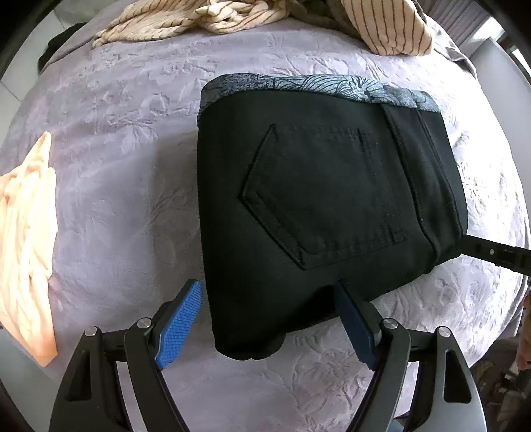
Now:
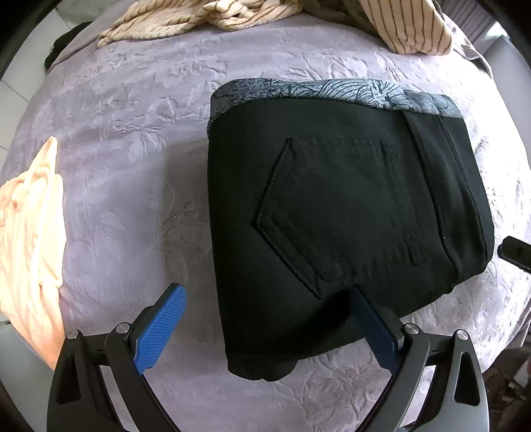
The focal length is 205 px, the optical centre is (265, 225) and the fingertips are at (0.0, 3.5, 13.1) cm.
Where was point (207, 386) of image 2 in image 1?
[193, 375]
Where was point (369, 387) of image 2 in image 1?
[361, 374]
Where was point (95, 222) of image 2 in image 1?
[86, 211]
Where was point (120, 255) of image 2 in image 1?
[110, 241]
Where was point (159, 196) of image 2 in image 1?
[149, 183]
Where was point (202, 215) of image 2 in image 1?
[190, 200]
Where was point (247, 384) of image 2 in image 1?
[234, 372]
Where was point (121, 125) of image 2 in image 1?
[115, 120]
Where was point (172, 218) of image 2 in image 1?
[161, 204]
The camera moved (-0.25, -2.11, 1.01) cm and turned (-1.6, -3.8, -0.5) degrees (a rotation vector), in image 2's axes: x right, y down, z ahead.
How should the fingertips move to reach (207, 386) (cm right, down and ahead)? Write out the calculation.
In image 1: (193, 375)
Lens distortion: too large to triangulate
Depth ~ 17.0 cm
Right of the camera ~ -6.4 cm
Down from the camera ~ 17.9 cm
Offset = (right, down, depth) - fingertips = (-6.4, 17.9, 17.0) - (0.0, 3.5, 13.1) = (-6.4, 14.4, 3.9) cm
If I closed now, would that point be between the fingertips? no
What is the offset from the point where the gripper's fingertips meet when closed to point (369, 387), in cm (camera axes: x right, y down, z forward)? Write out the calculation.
In image 1: (361, 374)
Lens distortion: too large to triangulate
Depth ~ 15.8 cm
Right of the camera ~ 12.1 cm
Down from the camera ~ 18.8 cm
Offset = (right, down, depth) - fingertips = (12.1, 18.8, 15.8) - (0.0, 3.5, 13.1) = (12.1, 15.3, 2.7) cm
If I closed now, would that point be between the fingertips? no
